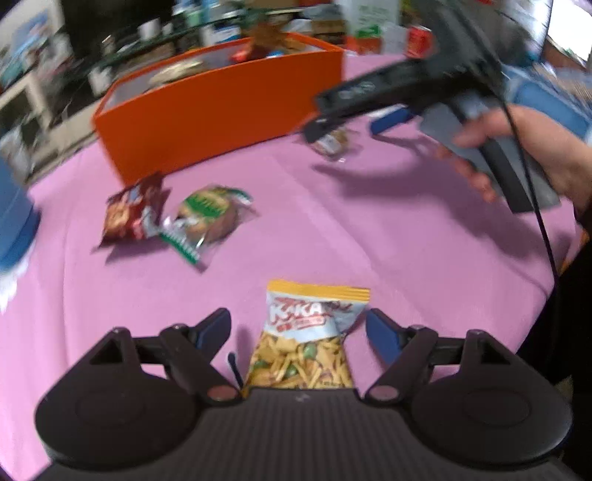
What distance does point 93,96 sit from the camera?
1003 mm

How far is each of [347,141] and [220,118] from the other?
0.141 m

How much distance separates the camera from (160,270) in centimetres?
21.0

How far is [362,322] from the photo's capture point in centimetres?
18.0

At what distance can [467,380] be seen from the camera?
57 millimetres

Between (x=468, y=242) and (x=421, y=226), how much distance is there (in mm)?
48

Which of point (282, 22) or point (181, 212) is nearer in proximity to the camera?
point (181, 212)

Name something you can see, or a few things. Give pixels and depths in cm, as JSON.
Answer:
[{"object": "red packet", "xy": [129, 215], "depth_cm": 21.4}, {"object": "green-wrapped biscuit", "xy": [207, 218], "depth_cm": 21.6}]

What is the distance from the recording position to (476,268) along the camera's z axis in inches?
7.93

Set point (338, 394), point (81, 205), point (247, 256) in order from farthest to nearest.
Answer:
point (81, 205), point (247, 256), point (338, 394)

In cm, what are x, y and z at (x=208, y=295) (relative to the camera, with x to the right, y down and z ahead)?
(-7.2, 3.7, 19.6)

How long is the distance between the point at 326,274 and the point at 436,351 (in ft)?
0.405

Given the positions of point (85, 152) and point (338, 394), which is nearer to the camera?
point (338, 394)

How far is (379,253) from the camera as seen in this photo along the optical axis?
214mm

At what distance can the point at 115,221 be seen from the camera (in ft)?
0.691

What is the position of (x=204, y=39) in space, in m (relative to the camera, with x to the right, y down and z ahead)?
(-0.571, -1.184, 1.175)

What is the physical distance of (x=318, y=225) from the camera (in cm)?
23.2

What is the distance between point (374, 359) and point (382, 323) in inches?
2.25
